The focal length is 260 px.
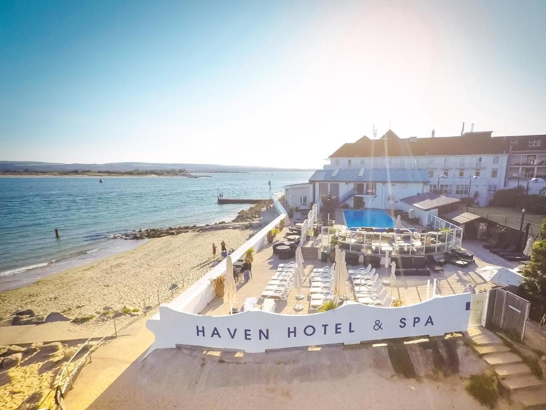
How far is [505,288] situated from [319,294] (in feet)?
20.3

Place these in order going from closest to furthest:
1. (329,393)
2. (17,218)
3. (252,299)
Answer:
(329,393) < (252,299) < (17,218)

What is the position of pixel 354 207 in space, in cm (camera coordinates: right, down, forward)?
(902, 33, 2870)

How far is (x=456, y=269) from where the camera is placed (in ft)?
42.5

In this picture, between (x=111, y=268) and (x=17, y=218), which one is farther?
(x=17, y=218)

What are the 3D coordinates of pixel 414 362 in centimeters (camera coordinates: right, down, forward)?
(375, 416, 688)

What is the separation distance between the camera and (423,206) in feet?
65.4

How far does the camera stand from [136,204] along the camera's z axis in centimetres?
6588

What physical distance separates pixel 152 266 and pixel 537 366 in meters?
21.3

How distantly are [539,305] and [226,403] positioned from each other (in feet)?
32.2

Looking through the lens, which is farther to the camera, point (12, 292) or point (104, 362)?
point (12, 292)

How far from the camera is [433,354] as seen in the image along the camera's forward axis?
23.2ft

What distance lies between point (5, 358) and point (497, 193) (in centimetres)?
4601

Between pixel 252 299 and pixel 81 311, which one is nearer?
pixel 252 299

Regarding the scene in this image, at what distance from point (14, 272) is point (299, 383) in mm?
26547

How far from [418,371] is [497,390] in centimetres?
161

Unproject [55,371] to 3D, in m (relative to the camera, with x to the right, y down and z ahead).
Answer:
(-7.19, 5.51, 8.61)

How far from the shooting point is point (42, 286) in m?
17.7

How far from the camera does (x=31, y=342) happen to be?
34.3ft

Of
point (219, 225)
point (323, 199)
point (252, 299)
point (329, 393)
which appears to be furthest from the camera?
point (219, 225)

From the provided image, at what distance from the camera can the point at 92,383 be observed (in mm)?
7152

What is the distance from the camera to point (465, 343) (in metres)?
7.40

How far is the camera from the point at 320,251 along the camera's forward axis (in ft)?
48.9
